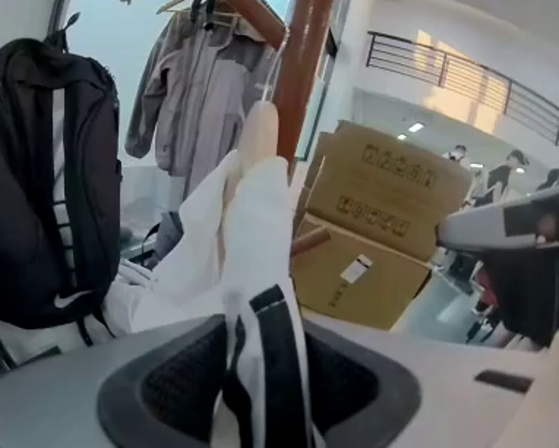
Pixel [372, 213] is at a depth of 54.4 centimetres.
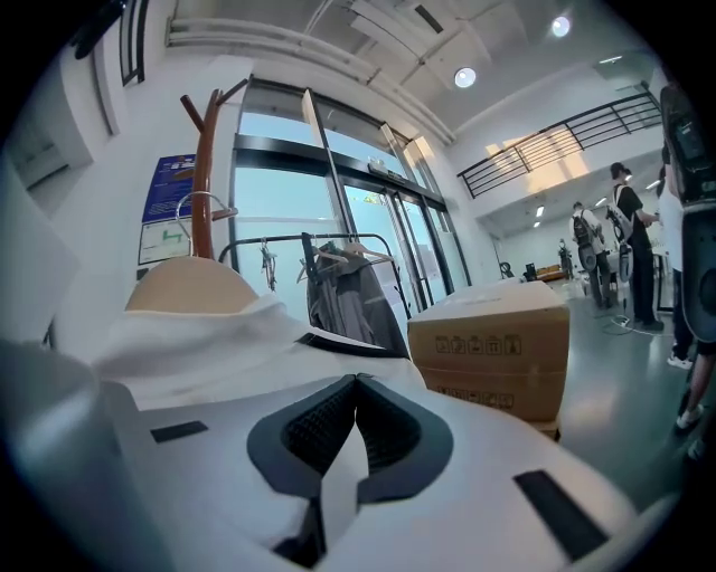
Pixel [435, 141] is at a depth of 324.9 centimetres.
